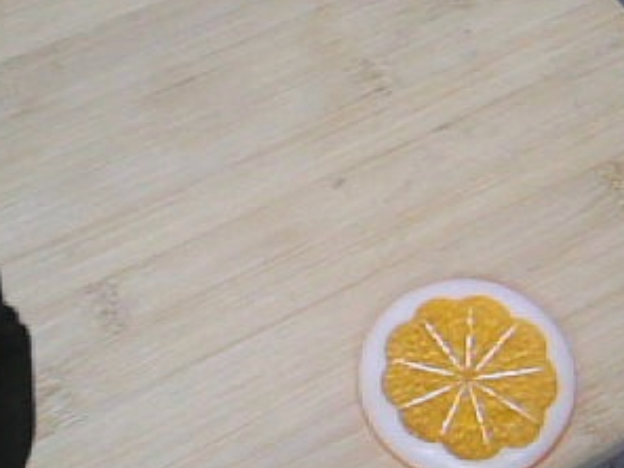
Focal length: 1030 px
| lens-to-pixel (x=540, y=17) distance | 0.343 meters |
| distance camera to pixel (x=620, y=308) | 0.289 meters |
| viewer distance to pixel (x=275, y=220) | 0.315 meters |
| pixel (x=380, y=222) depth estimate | 0.311 meters |
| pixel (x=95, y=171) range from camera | 0.330 meters |
